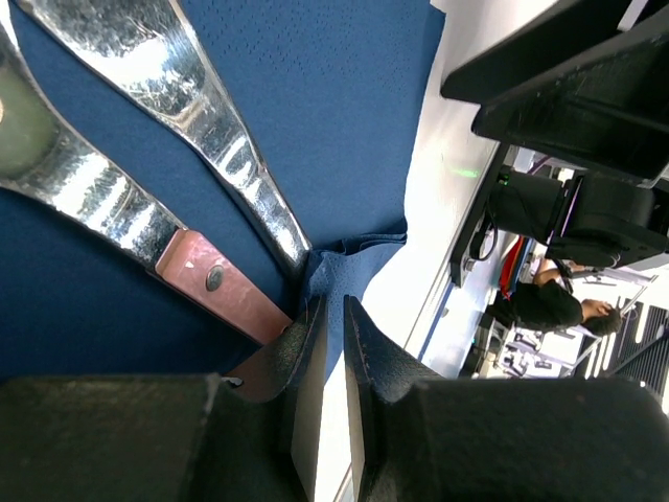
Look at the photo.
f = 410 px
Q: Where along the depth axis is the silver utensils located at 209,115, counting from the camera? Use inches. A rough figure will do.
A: 4
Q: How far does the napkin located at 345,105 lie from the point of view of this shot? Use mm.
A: 141
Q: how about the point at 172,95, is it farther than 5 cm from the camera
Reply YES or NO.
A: YES
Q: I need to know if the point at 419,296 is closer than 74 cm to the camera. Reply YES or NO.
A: YES
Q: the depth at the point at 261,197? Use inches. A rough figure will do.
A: 5
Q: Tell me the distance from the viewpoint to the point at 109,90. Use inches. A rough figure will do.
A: 3
